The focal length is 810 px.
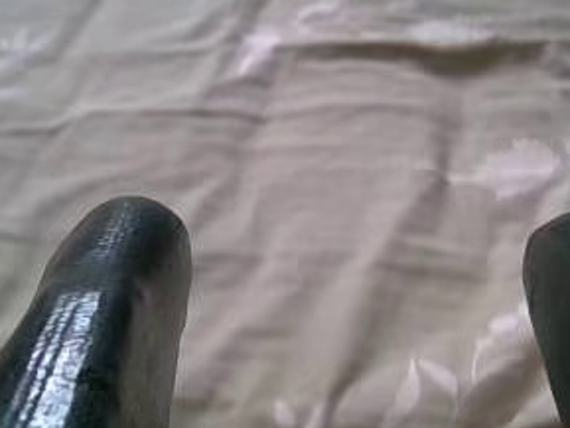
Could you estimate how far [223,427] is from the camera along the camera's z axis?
0.410m

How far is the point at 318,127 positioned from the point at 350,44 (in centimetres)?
10.1

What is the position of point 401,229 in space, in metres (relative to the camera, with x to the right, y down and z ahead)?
(0.074, 0.010, 0.506)

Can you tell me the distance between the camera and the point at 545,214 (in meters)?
0.513

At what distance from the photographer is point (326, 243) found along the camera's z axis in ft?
1.631

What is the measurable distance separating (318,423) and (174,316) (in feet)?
1.072

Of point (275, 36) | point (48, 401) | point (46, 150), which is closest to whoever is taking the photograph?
point (48, 401)

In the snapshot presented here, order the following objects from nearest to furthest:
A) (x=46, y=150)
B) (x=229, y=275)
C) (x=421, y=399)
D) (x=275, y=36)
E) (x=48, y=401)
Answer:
(x=48, y=401)
(x=421, y=399)
(x=229, y=275)
(x=46, y=150)
(x=275, y=36)

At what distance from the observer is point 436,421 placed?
40.8cm

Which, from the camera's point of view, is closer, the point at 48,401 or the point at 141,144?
the point at 48,401

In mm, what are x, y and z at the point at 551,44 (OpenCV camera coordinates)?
(213, -135, 627)

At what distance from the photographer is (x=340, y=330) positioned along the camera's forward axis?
0.450 meters

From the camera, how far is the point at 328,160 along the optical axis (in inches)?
21.62

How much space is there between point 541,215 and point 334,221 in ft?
0.442

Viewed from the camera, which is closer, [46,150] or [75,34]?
[46,150]

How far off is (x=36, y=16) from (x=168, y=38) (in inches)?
4.61

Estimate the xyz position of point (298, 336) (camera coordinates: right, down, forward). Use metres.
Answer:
(0.008, 0.069, 0.448)

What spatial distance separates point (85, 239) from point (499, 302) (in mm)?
406

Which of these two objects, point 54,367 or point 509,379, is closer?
point 54,367

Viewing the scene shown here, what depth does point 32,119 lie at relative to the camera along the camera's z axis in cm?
57.9

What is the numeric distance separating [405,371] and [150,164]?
229 mm

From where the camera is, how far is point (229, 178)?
0.538 metres

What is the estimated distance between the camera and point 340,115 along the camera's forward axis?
1.905 ft
